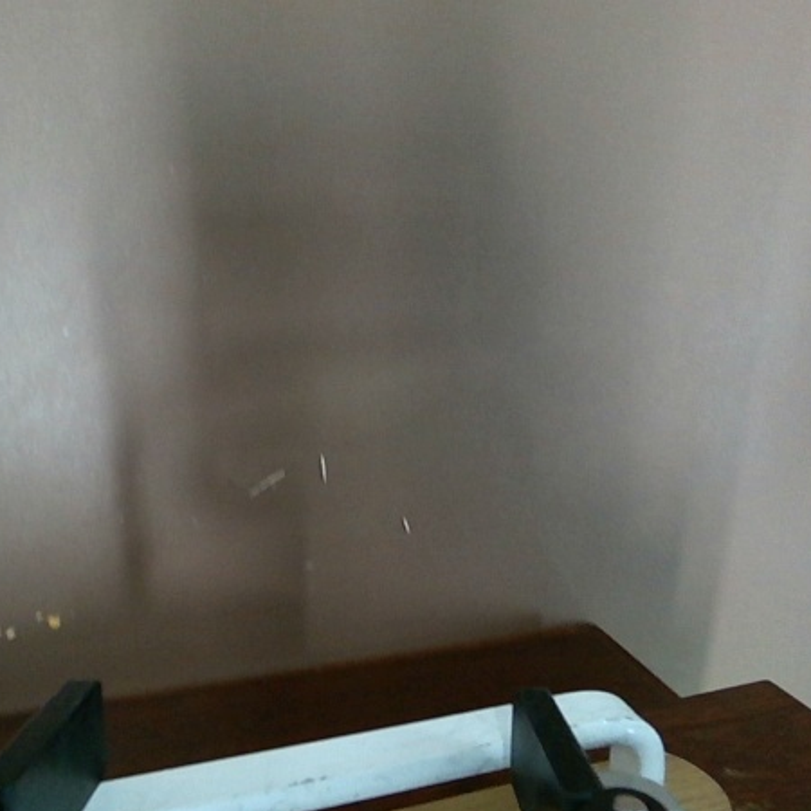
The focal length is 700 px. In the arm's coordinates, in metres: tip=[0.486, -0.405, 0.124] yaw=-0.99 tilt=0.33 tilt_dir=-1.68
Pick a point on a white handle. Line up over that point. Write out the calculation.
White handle: at (366, 777)
Going straight down, the gripper lands at: (243, 503)
Offset right in the picture ≈ 0.011 m
Offset up in the picture ≈ -0.014 m
Picture right, in the arm's axes = (cos(yaw), sin(yaw)) = (cos(-0.99), sin(-0.99)) = (0.549, -0.836)
Picture up, in the arm's axes = (-sin(yaw), cos(yaw)) = (0.836, 0.549)
Move = offset right × picture right + offset up × picture up = 0.011 × (0.549, -0.836) + (-0.014) × (0.836, 0.549) = (-0.006, -0.017) m
New position = tip + move = (0.486, -0.405) + (-0.006, -0.017) = (0.480, -0.422) m
Length of the move = √((-0.006)² + (-0.017)²) = 0.018 m
Lined up to begin with (within 0.02 m)? 0.018 < 0.02, so yes
